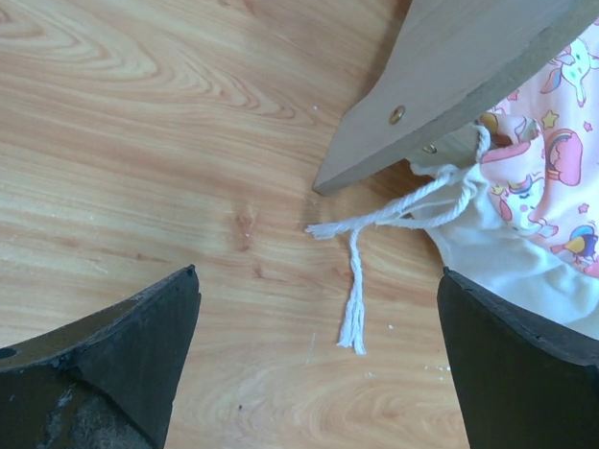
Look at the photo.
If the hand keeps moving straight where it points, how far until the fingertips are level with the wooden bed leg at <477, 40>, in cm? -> 11.7 cm
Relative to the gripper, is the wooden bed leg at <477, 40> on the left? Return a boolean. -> false
